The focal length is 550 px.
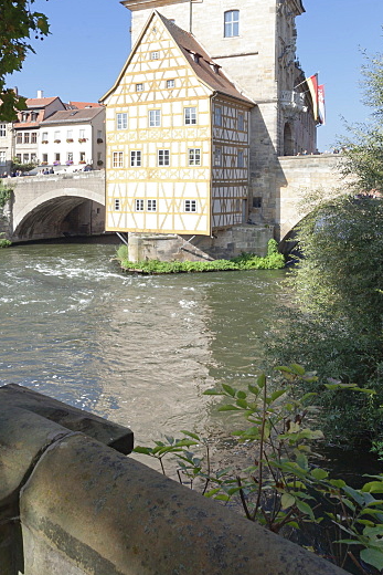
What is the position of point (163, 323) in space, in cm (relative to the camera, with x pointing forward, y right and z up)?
(1639, -84, -96)

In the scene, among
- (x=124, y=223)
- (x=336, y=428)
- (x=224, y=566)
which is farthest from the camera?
(x=124, y=223)

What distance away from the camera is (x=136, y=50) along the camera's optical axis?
23.8 metres

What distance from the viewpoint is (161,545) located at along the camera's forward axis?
1.26 m

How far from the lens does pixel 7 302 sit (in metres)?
18.5

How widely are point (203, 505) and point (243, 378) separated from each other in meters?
10.5

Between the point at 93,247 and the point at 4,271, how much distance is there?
426 inches

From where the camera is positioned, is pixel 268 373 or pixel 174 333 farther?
pixel 174 333

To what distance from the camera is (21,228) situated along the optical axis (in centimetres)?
3446

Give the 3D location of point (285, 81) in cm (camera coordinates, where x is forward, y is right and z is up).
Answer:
(2976, 525, 1151)

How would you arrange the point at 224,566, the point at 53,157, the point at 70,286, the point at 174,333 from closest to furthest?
1. the point at 224,566
2. the point at 174,333
3. the point at 70,286
4. the point at 53,157

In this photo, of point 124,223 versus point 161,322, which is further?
point 124,223

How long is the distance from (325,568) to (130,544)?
0.40 m

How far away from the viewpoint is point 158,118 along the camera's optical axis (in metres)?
24.1

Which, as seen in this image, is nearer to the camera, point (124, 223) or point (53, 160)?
point (124, 223)

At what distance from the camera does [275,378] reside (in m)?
9.09

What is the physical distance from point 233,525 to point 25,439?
0.61 m

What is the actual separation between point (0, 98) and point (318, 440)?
21.7ft

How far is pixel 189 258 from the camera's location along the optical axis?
25015 mm

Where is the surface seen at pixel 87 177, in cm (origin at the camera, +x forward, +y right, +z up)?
(3020, -589, 625)

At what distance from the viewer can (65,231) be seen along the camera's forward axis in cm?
3992

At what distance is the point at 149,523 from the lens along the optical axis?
4.24 feet

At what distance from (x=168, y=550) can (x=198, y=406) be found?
29.9 feet
